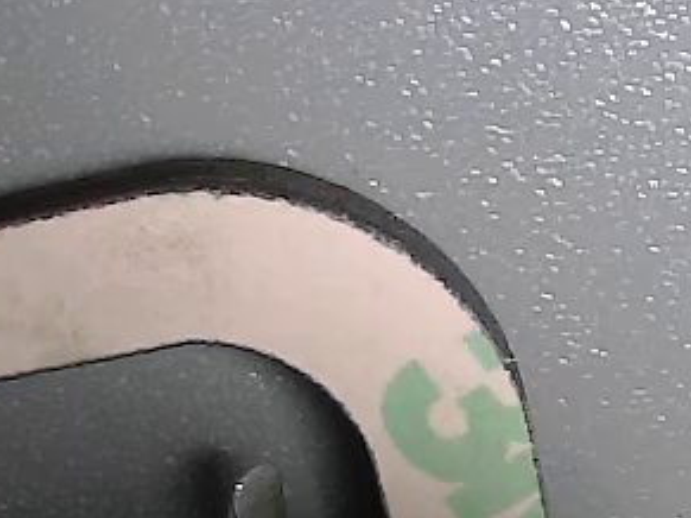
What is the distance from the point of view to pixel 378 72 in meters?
0.107

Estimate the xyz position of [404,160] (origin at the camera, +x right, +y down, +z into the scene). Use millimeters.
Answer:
(4, -7, 109)

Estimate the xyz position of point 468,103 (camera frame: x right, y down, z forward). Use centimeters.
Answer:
(0.8, -1.0, 10.7)

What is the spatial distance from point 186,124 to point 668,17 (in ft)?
0.106

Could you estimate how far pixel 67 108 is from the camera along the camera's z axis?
0.352 feet

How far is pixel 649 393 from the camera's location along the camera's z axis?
11.5 centimetres

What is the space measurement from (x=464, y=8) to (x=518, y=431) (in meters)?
0.028

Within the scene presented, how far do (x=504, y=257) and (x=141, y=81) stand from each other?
2.8cm

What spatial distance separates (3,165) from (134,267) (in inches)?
0.50

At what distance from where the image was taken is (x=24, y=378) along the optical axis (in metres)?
0.115

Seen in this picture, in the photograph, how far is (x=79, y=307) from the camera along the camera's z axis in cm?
10.6

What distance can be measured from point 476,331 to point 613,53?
0.020 metres

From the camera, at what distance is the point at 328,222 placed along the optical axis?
4.09 inches

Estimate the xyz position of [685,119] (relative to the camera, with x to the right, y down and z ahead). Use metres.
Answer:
(0.022, -0.009, 0.108)

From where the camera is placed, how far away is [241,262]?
0.105 m

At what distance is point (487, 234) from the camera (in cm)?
11.1

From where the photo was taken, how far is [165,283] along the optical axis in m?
0.105

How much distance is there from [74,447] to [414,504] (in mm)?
25
